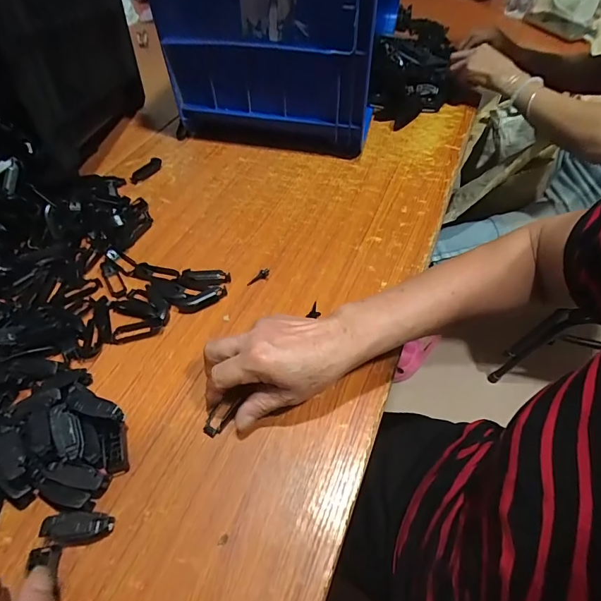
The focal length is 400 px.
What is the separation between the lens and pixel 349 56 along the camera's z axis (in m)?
0.495

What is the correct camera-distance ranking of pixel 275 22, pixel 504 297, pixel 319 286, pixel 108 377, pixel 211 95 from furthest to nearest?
pixel 211 95 → pixel 275 22 → pixel 319 286 → pixel 108 377 → pixel 504 297

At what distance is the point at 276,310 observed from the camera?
448 millimetres

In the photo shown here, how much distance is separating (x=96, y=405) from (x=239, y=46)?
1.565 ft

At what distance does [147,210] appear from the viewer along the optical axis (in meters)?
0.546

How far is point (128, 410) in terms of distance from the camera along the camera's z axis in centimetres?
37.8

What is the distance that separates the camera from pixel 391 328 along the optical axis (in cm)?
34.1

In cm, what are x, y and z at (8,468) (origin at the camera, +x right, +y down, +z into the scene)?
(-23.4, 13.4, 32.3)

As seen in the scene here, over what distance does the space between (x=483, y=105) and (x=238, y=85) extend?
1.589 ft

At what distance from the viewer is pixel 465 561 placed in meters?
0.293

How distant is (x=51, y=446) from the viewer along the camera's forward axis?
0.325 metres

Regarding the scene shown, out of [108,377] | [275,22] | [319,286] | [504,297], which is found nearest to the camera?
[504,297]

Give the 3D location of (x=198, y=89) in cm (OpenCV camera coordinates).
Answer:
(-15.5, -32.1, 59.8)

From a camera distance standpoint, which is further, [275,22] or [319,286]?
[275,22]

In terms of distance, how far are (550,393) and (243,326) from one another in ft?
0.940

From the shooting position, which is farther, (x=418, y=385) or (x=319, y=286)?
(x=418, y=385)

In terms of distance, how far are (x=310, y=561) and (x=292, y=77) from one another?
561 millimetres

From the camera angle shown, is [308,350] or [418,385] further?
[418,385]

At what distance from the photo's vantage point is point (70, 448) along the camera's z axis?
1.086 ft

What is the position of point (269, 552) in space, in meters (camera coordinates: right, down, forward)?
(-0.024, 0.193, 0.306)

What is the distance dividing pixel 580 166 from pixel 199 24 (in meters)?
0.672

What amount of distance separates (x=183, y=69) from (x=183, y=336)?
1.328 ft

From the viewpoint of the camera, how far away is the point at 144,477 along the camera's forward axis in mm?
343
